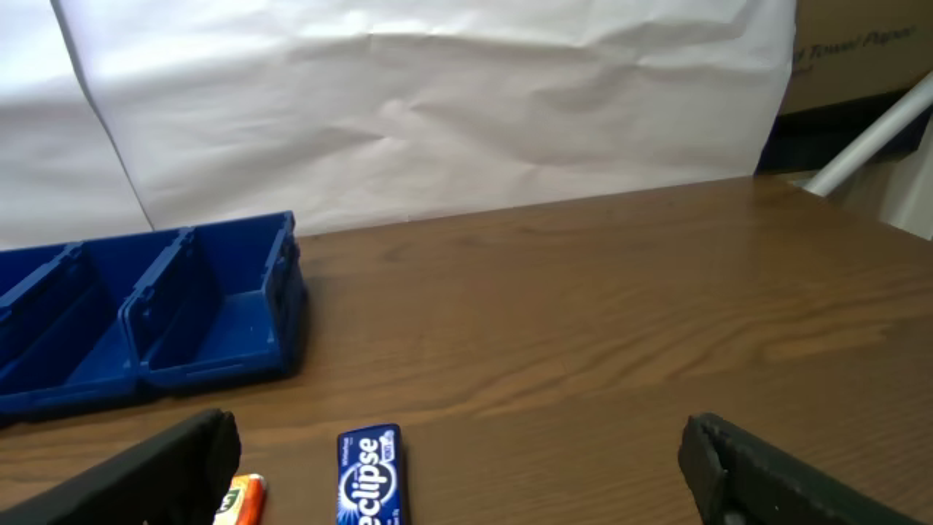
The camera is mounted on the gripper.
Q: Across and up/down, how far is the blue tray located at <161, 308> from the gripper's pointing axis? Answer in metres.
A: 0.239 metres to the left and 0.129 metres down
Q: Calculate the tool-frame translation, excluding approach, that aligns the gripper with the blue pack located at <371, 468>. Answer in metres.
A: 0.055 metres to the left and 0.155 metres down
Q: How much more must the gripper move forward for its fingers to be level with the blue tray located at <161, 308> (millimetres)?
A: 231 millimetres
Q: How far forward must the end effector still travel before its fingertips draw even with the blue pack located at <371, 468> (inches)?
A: 4.3 inches
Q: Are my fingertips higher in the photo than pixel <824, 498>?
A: yes
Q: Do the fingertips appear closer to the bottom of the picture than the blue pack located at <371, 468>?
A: no
